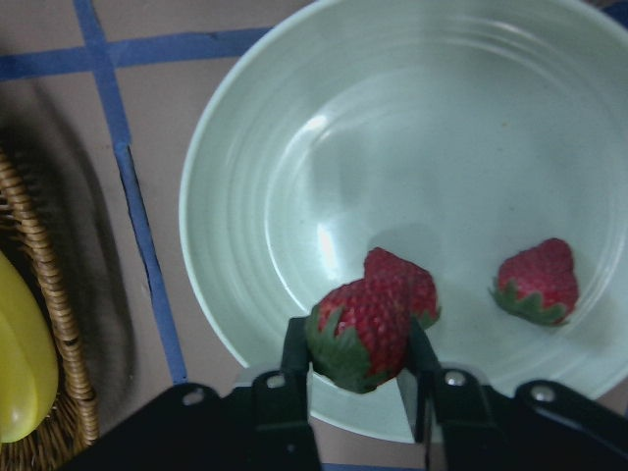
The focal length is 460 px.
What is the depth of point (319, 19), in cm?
15.3
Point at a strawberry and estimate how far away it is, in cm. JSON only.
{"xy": [535, 284], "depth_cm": 17.1}
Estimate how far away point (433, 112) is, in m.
0.175
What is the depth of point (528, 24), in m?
0.148
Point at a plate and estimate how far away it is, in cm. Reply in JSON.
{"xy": [445, 132], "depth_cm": 17.8}
